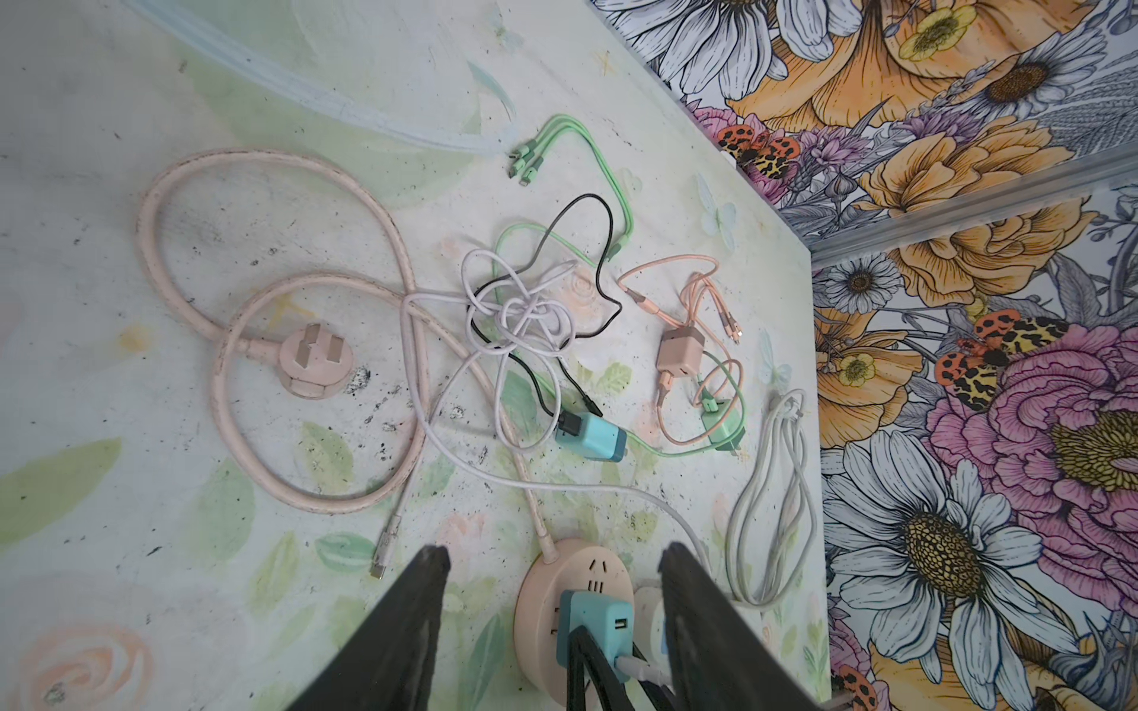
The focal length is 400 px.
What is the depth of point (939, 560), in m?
0.592
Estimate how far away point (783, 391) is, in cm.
62.9
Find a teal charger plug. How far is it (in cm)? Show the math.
Position in the image: (587, 435)
Opposite edges: (583, 456), (599, 417)
Size in the image = √((599 − 583)² + (456 − 417)²) = 42 px
Real size ≈ 3.3 cm
Distance from the camera = focal length × real size ÷ size in the image = 400 × 3.3 ÷ 42 = 31.4 cm
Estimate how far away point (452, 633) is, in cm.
26.6
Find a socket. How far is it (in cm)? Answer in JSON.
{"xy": [587, 569], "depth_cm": 30.5}
